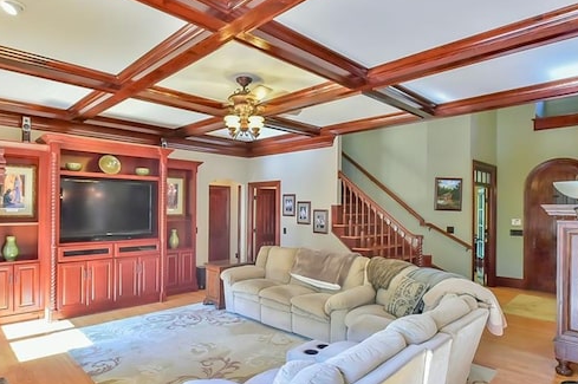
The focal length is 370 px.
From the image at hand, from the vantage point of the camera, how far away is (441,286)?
3306 mm

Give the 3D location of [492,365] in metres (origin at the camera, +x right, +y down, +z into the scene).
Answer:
(1.96, 1.69, 3.59)

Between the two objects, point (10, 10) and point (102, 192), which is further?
point (102, 192)

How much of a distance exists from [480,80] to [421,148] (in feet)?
11.6

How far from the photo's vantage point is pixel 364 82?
366 centimetres

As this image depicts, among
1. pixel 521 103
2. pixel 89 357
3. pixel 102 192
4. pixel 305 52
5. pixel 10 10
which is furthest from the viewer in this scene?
pixel 102 192

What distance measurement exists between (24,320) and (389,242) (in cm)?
537

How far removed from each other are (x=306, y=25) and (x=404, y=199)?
549 centimetres

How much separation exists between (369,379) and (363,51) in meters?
2.54

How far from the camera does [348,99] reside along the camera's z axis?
177 inches

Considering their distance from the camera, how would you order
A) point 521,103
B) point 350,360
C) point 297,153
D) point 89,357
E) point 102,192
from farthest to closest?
point 297,153 > point 102,192 > point 521,103 > point 89,357 > point 350,360

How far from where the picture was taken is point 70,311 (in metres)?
4.84

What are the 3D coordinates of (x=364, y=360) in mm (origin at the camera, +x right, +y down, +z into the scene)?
(326, 735, 1585)

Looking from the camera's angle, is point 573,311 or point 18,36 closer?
point 18,36

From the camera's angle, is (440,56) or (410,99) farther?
(410,99)

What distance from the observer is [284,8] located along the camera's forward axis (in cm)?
221

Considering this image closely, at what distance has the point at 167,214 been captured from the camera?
6298 millimetres

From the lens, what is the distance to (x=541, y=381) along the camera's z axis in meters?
3.29

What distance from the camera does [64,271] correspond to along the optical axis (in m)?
4.82

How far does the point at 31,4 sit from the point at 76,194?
11.1 ft

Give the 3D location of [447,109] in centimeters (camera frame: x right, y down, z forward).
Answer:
(197, -103, 474)

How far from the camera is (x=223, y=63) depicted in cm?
330

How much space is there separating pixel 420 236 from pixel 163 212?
13.3 ft
